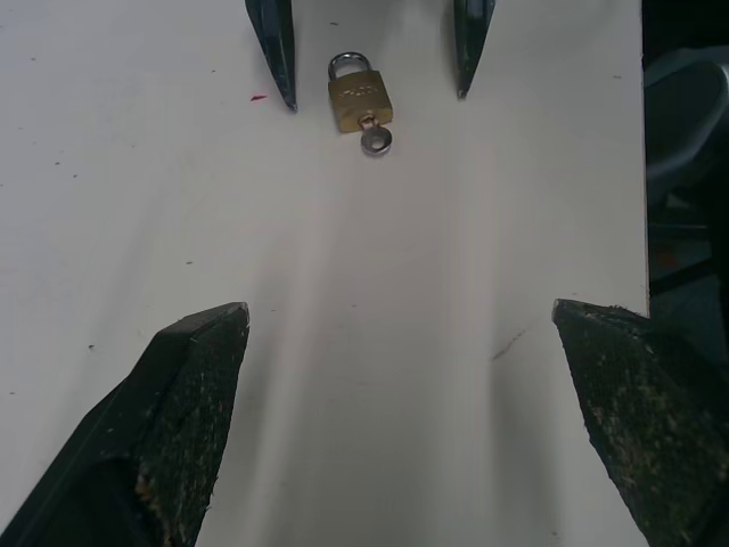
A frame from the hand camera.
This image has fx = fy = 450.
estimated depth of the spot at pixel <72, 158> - 18.6 cm.
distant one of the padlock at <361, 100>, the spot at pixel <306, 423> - The padlock at <361, 100>.
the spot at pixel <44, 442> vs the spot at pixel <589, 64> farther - The spot at pixel <589, 64>.
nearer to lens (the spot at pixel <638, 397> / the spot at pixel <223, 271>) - The spot at pixel <638, 397>.
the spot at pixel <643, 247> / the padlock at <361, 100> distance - 11.8 cm.
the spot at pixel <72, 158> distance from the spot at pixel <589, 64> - 22.4 cm.
